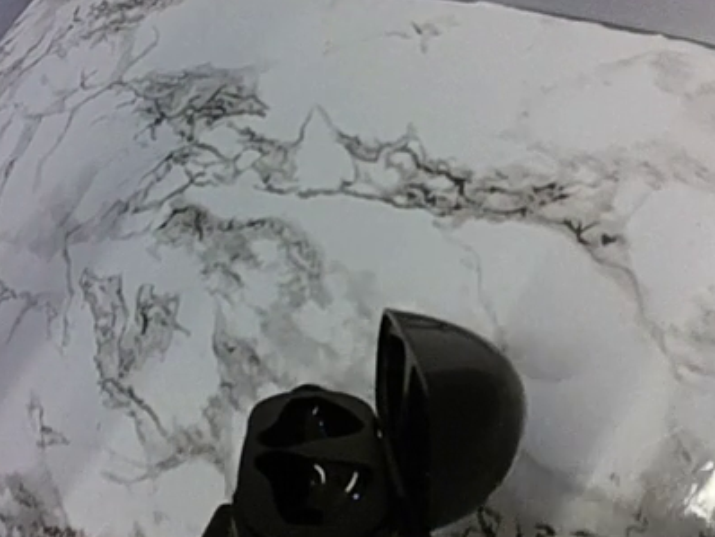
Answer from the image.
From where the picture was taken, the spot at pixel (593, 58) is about 16.7 centimetres away.
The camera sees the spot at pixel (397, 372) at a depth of 9.5 centimetres.
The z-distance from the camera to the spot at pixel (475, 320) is 15.0 centimetres.
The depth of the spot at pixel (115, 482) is 17.9 centimetres.
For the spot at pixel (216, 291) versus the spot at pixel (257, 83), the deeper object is the spot at pixel (257, 83).
